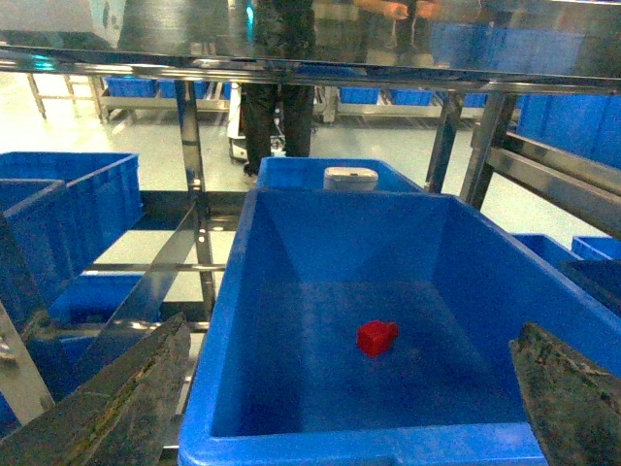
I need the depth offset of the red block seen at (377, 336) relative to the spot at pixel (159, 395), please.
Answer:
Just about 44.1 centimeters.
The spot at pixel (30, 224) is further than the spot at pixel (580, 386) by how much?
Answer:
by 46.6 centimeters
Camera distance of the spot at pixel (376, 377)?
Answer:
Depth: 50.4 centimeters.
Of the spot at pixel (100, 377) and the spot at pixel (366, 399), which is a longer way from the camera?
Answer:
The spot at pixel (366, 399), it's more distant.
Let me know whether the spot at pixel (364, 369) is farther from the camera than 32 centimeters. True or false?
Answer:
true
